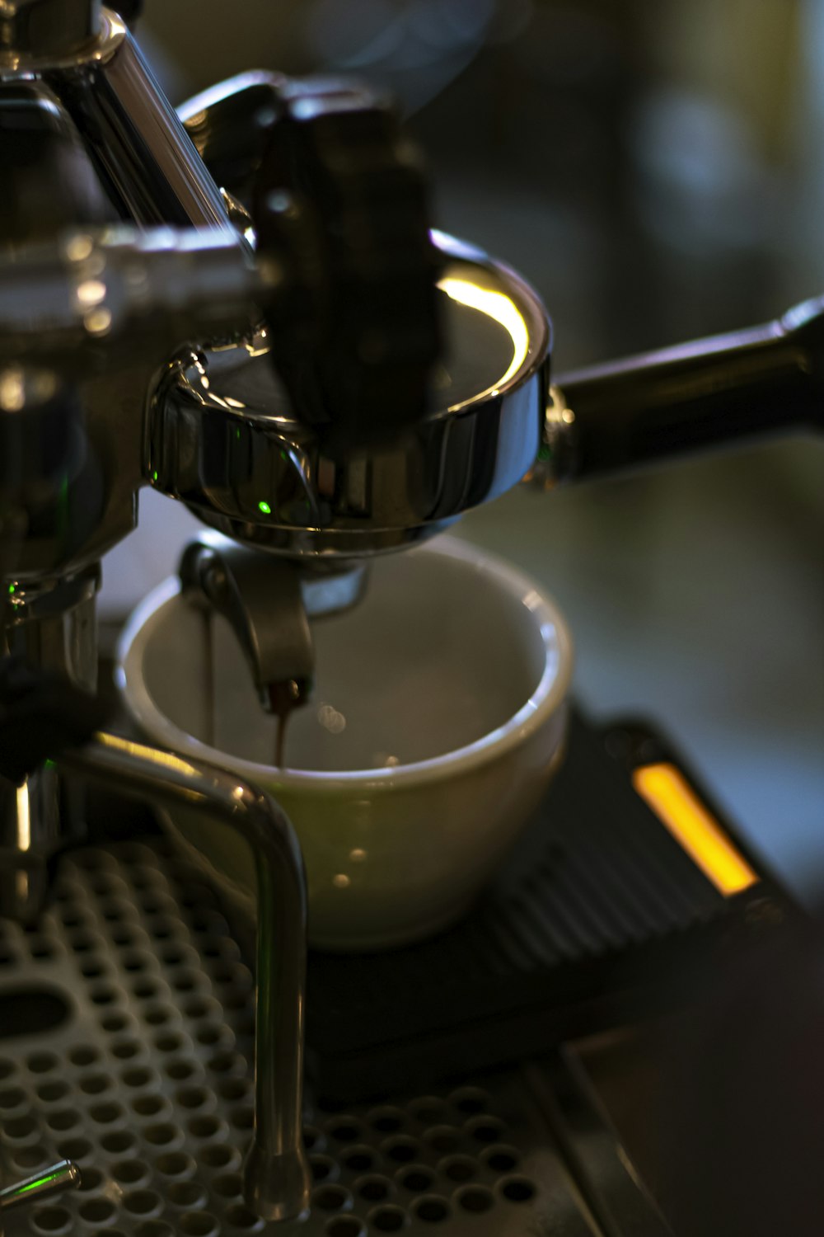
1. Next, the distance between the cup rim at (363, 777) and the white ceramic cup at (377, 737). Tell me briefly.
~6.3 cm
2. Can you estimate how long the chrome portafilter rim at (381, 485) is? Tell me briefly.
6.5 cm or so.
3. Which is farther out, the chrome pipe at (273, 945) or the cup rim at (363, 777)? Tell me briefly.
The cup rim.
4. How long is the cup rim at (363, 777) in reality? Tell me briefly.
I'd put the cup rim at (363, 777) at 8.5 cm.
